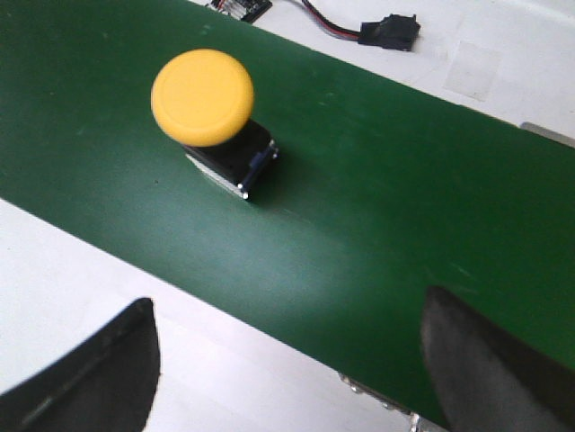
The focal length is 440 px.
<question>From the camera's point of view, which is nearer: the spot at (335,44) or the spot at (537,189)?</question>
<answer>The spot at (537,189)</answer>
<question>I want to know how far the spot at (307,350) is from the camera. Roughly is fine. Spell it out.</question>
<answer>Twenty-one centimetres</answer>
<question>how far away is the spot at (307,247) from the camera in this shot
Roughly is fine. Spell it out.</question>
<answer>Twenty-two centimetres</answer>
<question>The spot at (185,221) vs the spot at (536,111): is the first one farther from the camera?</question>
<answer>No</answer>
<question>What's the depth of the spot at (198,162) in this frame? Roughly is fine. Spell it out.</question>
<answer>Twenty centimetres</answer>
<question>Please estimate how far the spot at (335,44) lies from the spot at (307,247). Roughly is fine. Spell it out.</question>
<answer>Seventeen centimetres</answer>
